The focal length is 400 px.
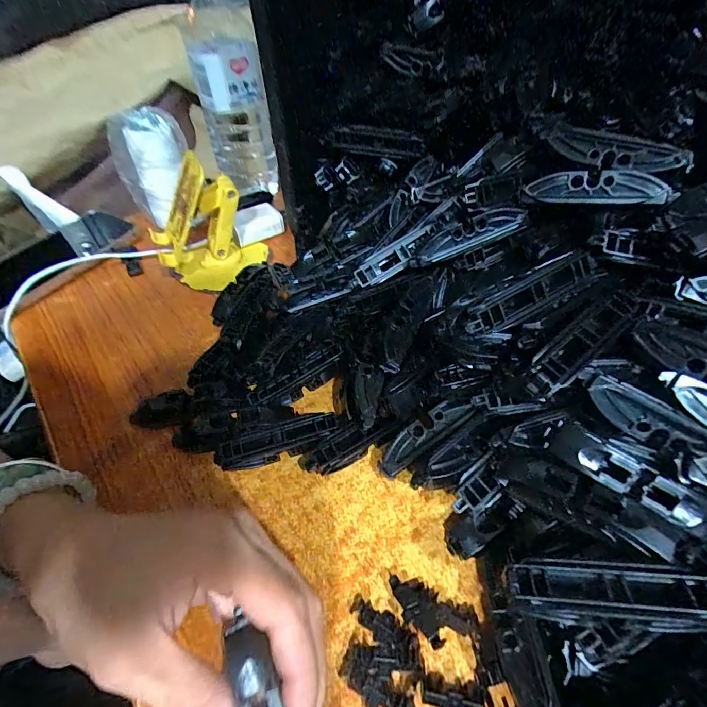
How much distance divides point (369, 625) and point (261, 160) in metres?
0.469

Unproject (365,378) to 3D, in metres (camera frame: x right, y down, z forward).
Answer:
(0.008, 0.016, 0.257)

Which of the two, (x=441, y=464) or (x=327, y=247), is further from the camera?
(x=327, y=247)

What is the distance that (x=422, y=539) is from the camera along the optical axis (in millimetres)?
225

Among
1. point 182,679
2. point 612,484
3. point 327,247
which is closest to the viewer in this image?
point 182,679

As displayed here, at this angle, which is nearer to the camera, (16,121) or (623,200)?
(623,200)

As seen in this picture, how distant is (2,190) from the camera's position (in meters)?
0.696

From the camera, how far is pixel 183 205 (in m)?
0.354

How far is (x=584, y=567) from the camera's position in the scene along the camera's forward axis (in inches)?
6.10

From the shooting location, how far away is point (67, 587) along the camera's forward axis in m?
0.146

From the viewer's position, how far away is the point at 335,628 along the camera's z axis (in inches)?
7.78

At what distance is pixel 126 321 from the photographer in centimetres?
35.8

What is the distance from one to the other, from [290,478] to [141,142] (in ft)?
1.174

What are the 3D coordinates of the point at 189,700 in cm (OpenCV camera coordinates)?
(-5.5, 11.7, 13.5)

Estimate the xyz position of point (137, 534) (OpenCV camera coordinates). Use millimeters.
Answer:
(-83, 70, 154)

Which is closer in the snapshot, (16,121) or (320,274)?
(320,274)

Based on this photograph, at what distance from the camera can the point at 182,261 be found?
411mm

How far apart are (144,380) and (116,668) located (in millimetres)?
208

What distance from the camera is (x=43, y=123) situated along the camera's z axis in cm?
66.9

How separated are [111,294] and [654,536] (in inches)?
17.30

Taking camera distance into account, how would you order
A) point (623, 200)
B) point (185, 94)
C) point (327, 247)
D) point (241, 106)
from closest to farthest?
point (623, 200) → point (327, 247) → point (241, 106) → point (185, 94)

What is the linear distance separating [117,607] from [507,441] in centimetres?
18.1

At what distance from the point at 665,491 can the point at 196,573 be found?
193mm
